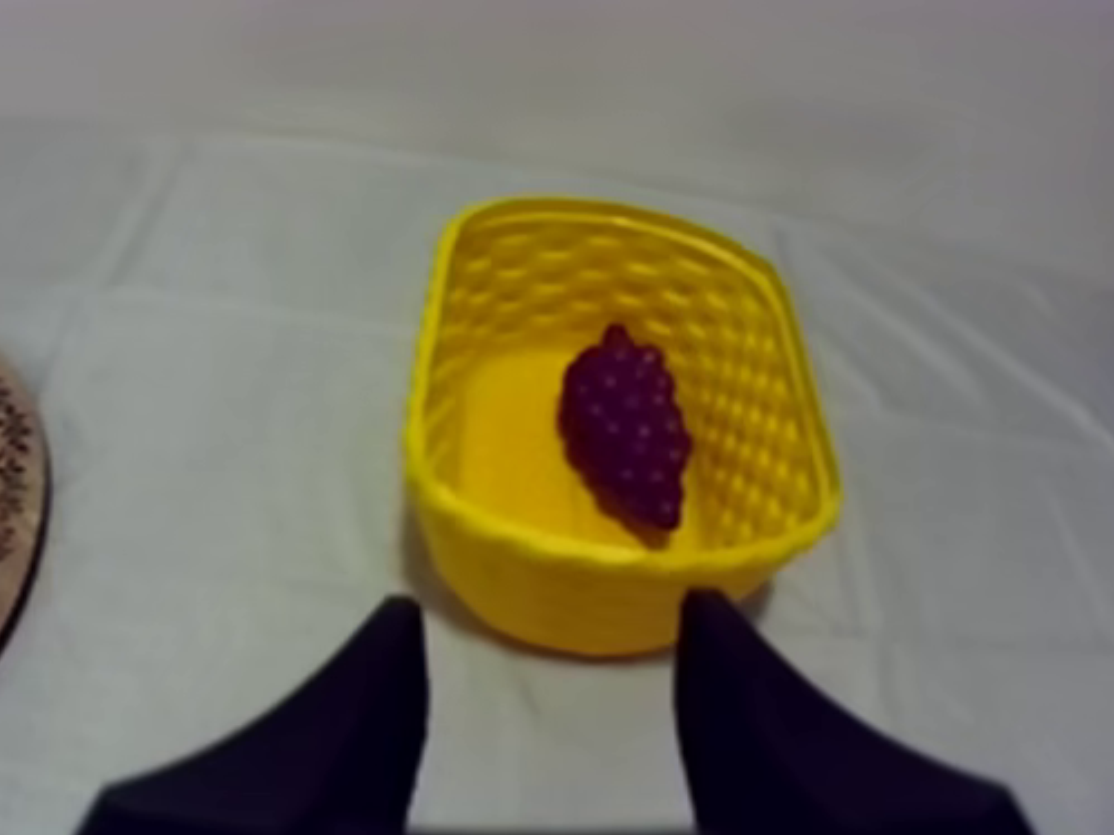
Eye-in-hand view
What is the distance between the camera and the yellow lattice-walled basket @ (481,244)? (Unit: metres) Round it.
In camera coordinates, the yellow lattice-walled basket @ (481,244) has a depth of 0.43 metres.
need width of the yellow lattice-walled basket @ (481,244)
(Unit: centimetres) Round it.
From the image, the width of the yellow lattice-walled basket @ (481,244) is estimated at 18 centimetres.
